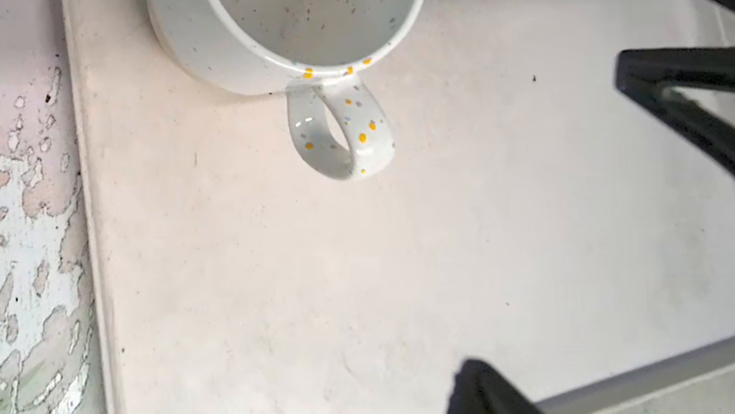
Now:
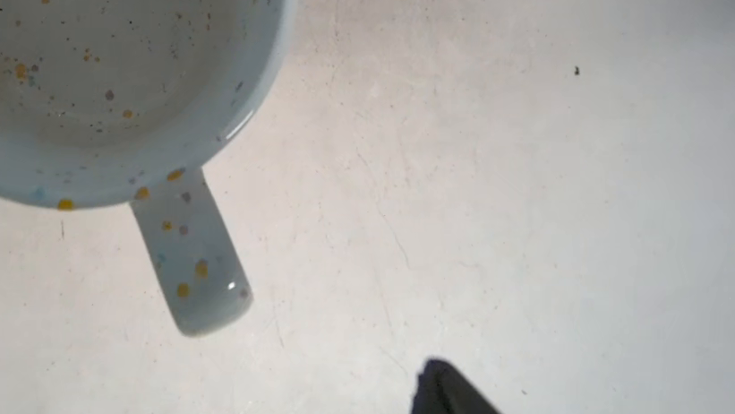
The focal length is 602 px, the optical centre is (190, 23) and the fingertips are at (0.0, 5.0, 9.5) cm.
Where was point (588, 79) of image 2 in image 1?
[541, 84]
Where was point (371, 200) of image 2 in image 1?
[406, 155]
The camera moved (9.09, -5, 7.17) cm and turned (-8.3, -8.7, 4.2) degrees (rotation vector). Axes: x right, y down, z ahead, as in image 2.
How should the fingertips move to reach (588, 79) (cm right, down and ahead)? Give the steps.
Same point in image 1: (541, 84)
Lens distortion: small
Without the rotation = (541, 84) rotated by (8.3, 8.7, -4.2) degrees = (677, -34)
Parallax in y = -34 - 79 = -113 px
Pixels from centre = -34 - 23 = -57 px
Depth = (focal length * move down - pixels from centre * move ahead) / parallax = (602 * (-5) - (-57) * 7.17) / (-113) = (-3010 - (-408.69)) / (-113) = -2601.31 / (-113) = 23.0 cm
Right of the camera ≈ 15.3 cm
Down from the camera ≈ 2.0 cm
From the fingertips = (right, down, depth) - fingertips = (15.3, 2.0, 23.0) - (0.0, 5.0, 9.5) = (15.3, -3.0, 13.5) cm
Between the fingers? no
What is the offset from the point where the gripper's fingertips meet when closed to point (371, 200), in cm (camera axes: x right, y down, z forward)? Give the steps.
Same point in image 1: (406, 155)
Lens distortion: small
Without the rotation = (406, 155) rotated by (8.3, 8.7, -4.2) degrees = (517, 51)
Parallax in y = 51 - 200 = -149 px
Pixels from centre = 51 - 23 = 28 px
Depth = (focal length * move down - pixels from centre * move ahead) / parallax = (602 * (-5) - 28 * 7.17) / (-149) = (-3010 - 200.76) / (-149) = -3210.76 / (-149) = 21.5 cm
Right of the camera ≈ 6.5 cm
Down from the camera ≈ 5.9 cm
From the fingertips = (right, down, depth) - fingertips = (6.5, 5.9, 21.5) - (0.0, 5.0, 9.5) = (6.5, 0.9, 12.0) cm
Between the fingers? no
